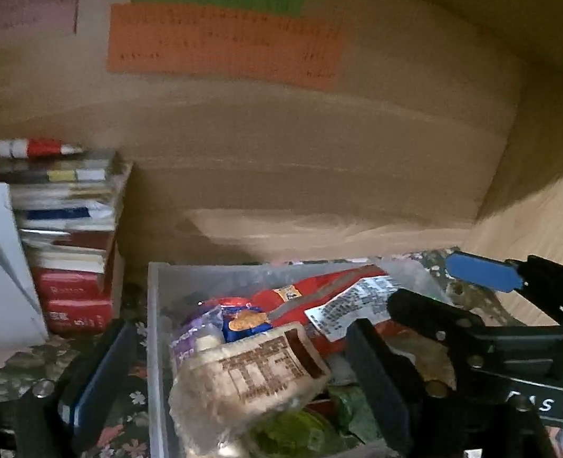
- How far is pixel (496, 250) located from pixel (429, 320)? Report lengths in cm. Roughly is fine. Leave out the unit.
= 40
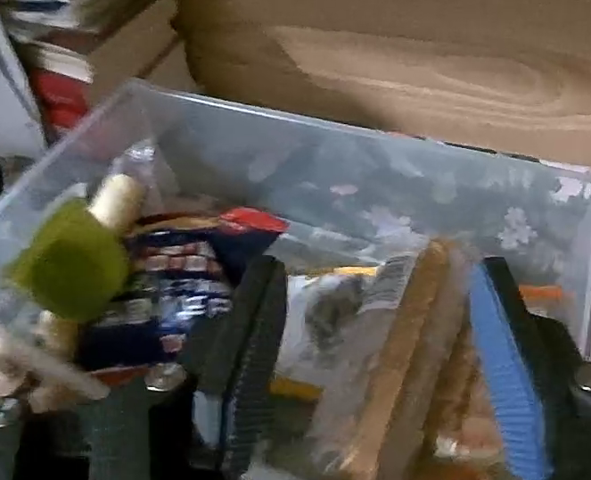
- How far is pixel (79, 456) located from pixel (320, 95)? Report lengths in cm. Roughly is fine. Leave out the unit.
= 33
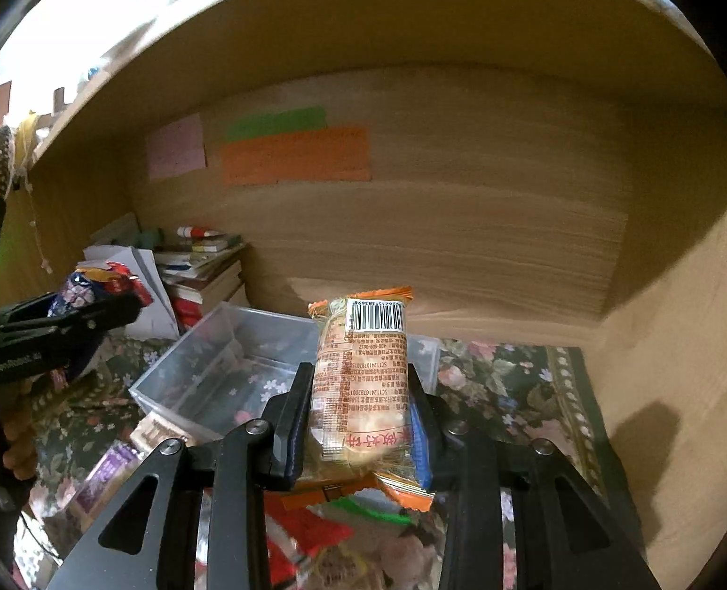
- How far is pixel (347, 431) located from pixel (302, 163)? Report lengths in cm. Roughly is fine. Leave out the unit.
= 31
